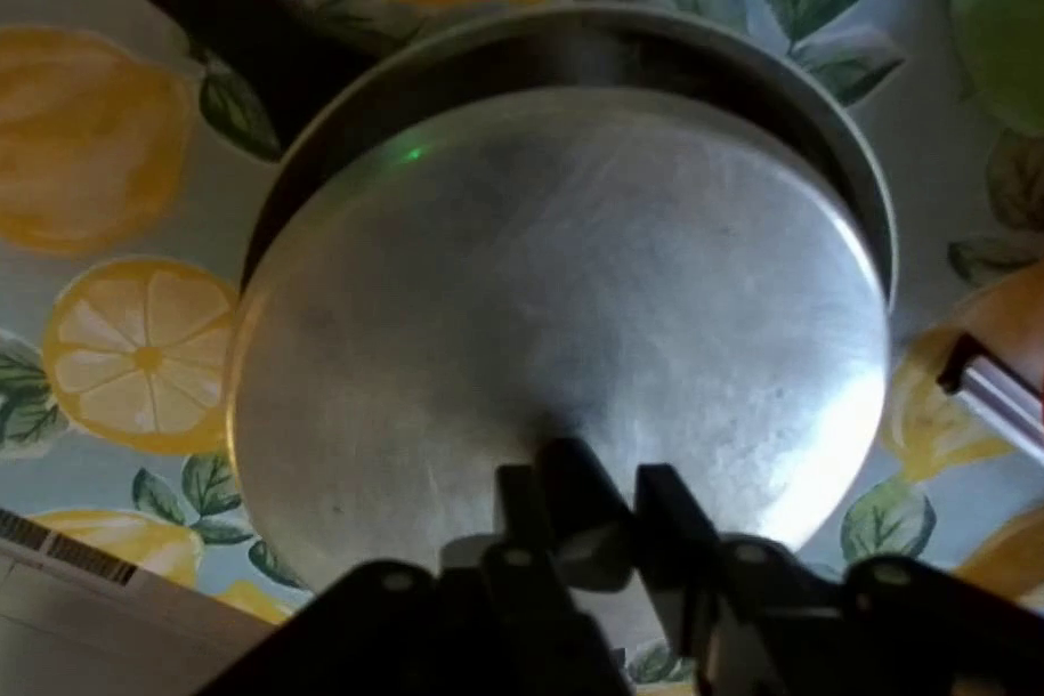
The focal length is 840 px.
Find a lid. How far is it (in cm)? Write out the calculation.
Location: (575, 269)
Edge pixels: (231, 355), (883, 298)
Apparent size = sqrt((883 - 231)^2 + (355 - 298)^2) = 654 px
Actual size: about 13.3 cm
Distance = focal length * actual size / apparent size = 840 * 13.3 / 654 = 17.1 cm
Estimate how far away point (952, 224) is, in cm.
25.5
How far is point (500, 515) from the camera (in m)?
0.15
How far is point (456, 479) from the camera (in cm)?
18.2
